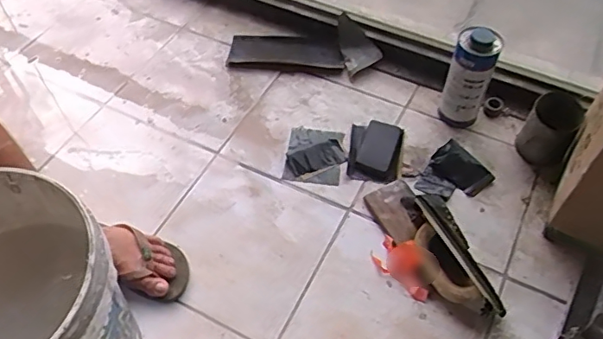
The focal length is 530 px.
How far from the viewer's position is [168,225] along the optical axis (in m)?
1.03

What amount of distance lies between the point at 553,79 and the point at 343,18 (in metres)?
0.52

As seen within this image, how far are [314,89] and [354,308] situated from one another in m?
0.56

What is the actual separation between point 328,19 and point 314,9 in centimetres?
4.9

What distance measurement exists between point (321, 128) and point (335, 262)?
0.34 metres

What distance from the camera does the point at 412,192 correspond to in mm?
1066

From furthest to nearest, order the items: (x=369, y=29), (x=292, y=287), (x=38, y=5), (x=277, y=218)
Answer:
(x=38, y=5)
(x=369, y=29)
(x=277, y=218)
(x=292, y=287)

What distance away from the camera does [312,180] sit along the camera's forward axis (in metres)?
1.11

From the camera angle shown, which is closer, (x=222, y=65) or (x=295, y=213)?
(x=295, y=213)

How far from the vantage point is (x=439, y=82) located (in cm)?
123.5

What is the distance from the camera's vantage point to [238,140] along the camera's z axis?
1.19 m

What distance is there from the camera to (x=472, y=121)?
116.1 centimetres

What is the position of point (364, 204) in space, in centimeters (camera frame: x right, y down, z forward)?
(12.6, 6.9, 105.4)

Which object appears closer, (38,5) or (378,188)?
(378,188)

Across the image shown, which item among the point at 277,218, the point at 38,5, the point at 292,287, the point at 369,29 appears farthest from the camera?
the point at 38,5

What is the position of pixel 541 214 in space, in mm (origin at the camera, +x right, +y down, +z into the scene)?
(461, 87, 1023)

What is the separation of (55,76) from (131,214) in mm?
542

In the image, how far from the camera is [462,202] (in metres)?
1.06

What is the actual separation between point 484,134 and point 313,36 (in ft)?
1.66

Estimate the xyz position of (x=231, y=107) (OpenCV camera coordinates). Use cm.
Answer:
(-16.2, -14.4, 123.7)

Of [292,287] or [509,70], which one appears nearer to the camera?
[292,287]

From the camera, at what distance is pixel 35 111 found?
48.72 inches

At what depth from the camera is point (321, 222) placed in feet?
3.45
